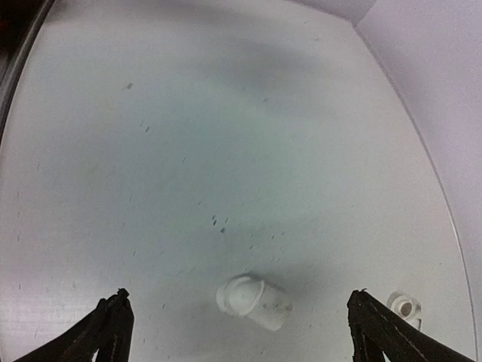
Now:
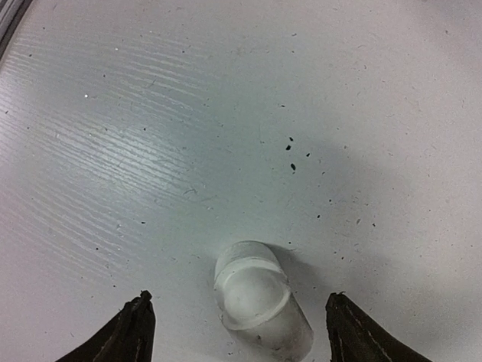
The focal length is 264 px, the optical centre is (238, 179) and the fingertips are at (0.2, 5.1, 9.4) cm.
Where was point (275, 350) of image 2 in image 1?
[276, 307]
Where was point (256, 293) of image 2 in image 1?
[248, 288]
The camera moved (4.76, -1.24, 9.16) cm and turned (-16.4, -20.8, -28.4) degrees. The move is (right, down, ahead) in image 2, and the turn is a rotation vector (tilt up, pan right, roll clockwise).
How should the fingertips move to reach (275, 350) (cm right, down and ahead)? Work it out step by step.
In image 1: (276, 307)
Lens distortion: too large to triangulate
Depth by eye ~ 9.3 cm
Right of the camera ~ 1.5 cm
Down from the camera ~ 7.1 cm
Offset = (right, down, depth) - fingertips = (1.5, 7.1, 9.3) - (0.2, 5.1, 9.4) = (1.3, 2.0, -0.1) cm
Would closing now pinch that exact spot? maybe
